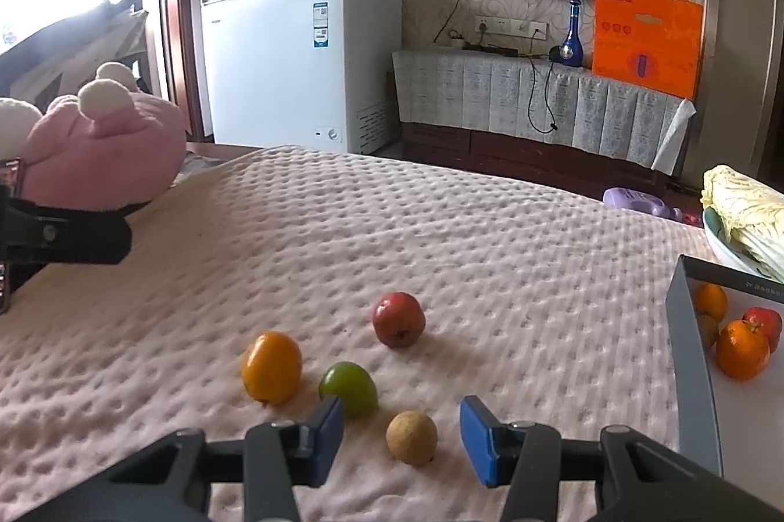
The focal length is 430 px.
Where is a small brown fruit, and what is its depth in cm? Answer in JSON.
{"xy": [411, 437], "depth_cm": 18.4}
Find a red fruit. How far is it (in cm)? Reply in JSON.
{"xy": [397, 319], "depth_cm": 24.4}
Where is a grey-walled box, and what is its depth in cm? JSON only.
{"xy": [691, 362], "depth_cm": 20.0}
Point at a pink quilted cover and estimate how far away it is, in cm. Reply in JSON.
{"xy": [453, 245], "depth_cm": 35.3}
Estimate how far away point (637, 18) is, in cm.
112.6
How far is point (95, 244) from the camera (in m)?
0.127
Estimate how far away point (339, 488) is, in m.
0.179
